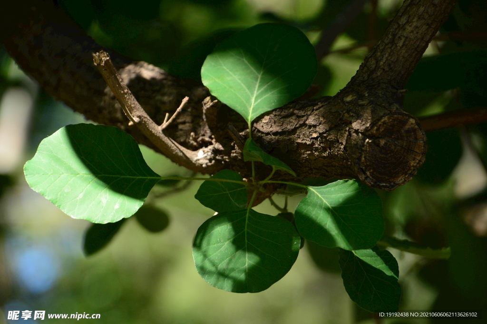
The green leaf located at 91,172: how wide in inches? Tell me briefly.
Roughly 1.8 inches.

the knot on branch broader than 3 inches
No.

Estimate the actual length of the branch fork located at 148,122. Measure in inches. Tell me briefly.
Looks like 3.5 inches.

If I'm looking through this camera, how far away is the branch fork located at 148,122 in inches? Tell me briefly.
Around 8.2 inches.

